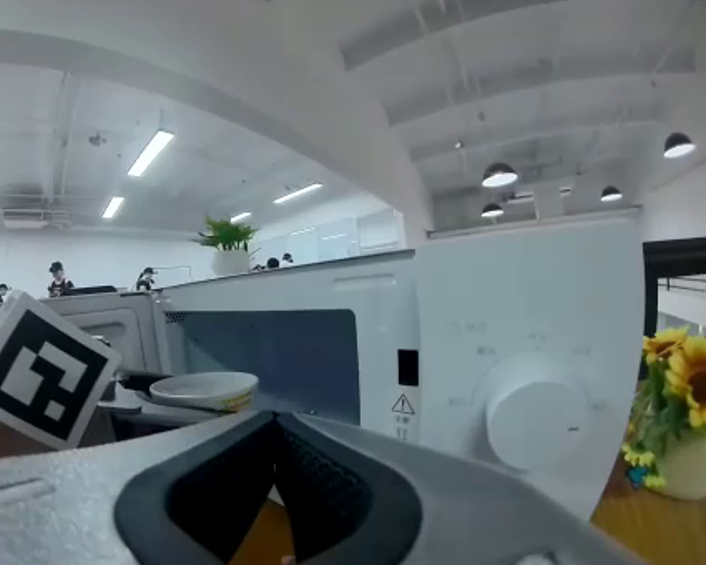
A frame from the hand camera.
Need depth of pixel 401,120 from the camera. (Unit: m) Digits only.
4.04
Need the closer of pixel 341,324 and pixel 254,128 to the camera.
pixel 341,324
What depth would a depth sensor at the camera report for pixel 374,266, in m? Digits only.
0.16
